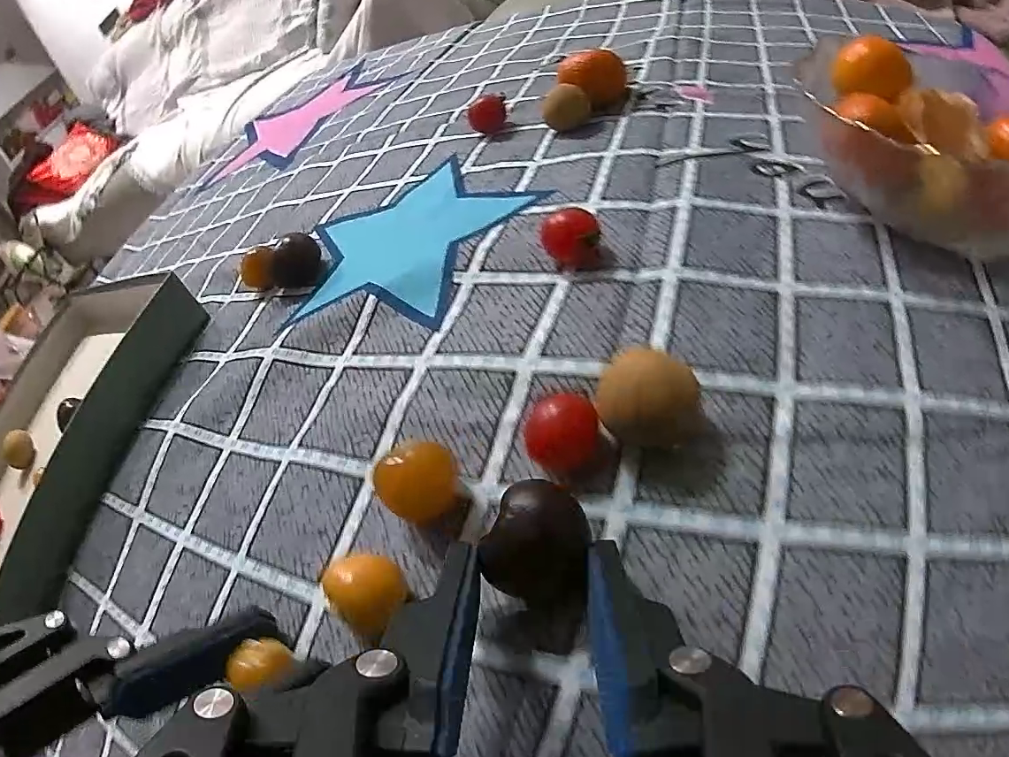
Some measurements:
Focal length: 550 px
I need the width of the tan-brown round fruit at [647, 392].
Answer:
0.026 m
